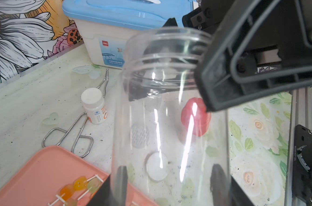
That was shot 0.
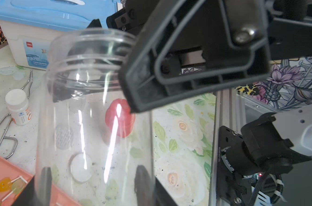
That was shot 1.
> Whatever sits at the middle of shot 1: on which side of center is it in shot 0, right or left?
right
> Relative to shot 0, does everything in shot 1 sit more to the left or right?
left
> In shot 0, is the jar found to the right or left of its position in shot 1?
right
